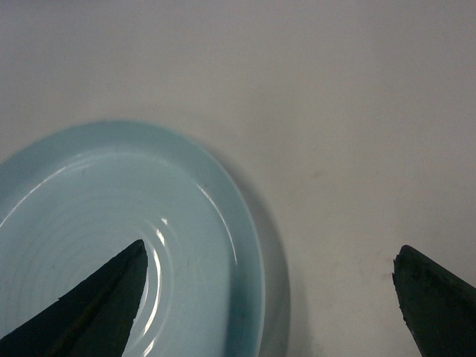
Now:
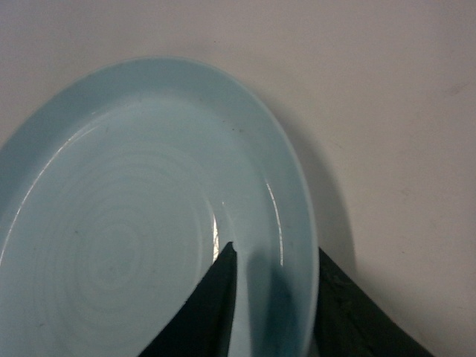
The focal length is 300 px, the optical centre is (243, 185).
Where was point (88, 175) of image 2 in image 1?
[42, 211]
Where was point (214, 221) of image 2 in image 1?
[157, 256]
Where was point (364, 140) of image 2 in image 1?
[272, 198]
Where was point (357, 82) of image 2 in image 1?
[270, 154]
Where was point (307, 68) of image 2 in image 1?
[236, 137]
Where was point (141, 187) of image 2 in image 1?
[95, 224]
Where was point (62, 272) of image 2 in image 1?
[13, 299]
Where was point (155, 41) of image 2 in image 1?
[110, 92]
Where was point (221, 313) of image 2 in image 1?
on the gripper
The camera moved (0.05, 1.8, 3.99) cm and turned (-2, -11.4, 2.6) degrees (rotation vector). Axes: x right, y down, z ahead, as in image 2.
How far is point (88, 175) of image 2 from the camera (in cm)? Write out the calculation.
In image 1: (42, 211)
Lens distortion: small
Corrected for the turn = (42, 211) rotated by (2, 11.4, -2.6) degrees = (121, 205)
Parallax in x = 121 − 88 = 33 px
Pixels from centre = 121 − 243 = -122 px
Depth = (focal length × move right − pixels from centre × move ahead) / parallax = (300 × 0.05 − (-122) × 3.99) / 33 = (15 − (-486.78)) / 33 = 501.78 / 33 = 15.2 cm
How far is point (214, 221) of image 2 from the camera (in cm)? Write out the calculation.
In image 1: (157, 256)
Lens distortion: small
Corrected for the turn = (157, 256) rotated by (2, 11.4, -2.6) degrees = (222, 245)
Parallax in y = 245 − 221 = 24 px
Pixels from centre = 245 − 185 = 60 px
Depth = (focal length × move down − pixels from centre × move ahead) / parallax = (300 × 1.8 − 60 × 3.99) / 24 = (540 − 239.4) / 24 = 300.6 / 24 = 12.5 cm
